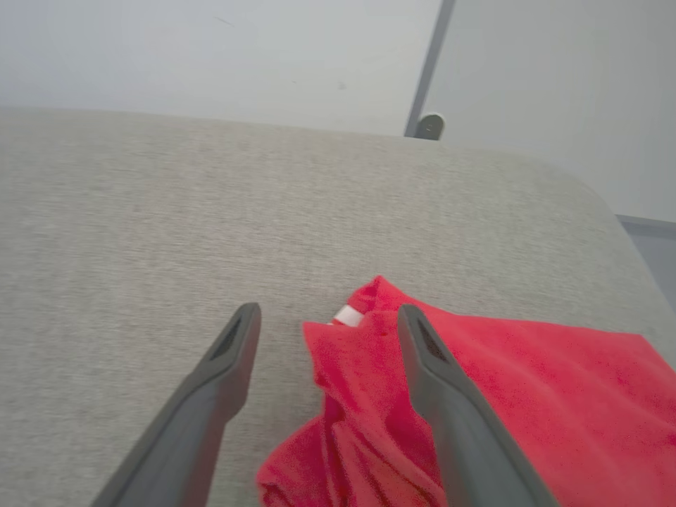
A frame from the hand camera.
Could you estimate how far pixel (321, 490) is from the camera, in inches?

about 5.2in

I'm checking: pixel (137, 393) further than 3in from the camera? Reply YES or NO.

YES

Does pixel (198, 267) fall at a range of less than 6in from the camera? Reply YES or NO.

NO

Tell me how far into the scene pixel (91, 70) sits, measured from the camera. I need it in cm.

about 44.4cm

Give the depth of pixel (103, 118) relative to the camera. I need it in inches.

about 12.2in

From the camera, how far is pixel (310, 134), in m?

about 0.331m

